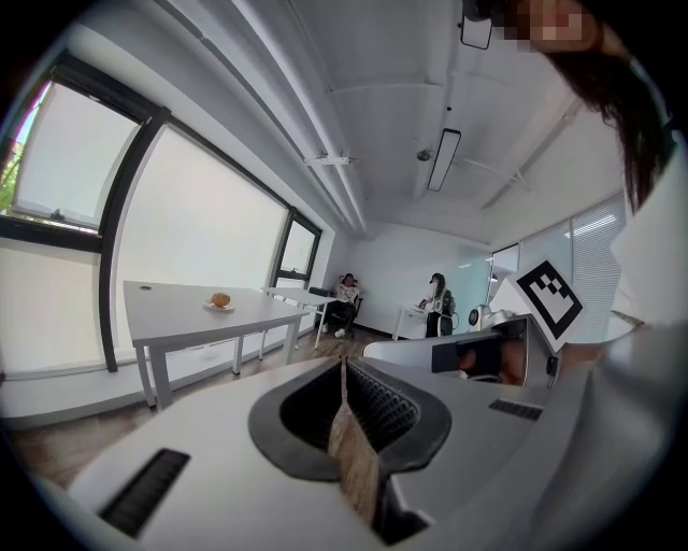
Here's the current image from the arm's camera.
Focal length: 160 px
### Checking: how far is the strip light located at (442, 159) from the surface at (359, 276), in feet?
7.9

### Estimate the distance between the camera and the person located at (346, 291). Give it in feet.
9.5

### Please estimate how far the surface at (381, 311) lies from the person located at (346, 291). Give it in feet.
2.6

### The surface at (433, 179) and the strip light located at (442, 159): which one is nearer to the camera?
strip light located at (442, 159)

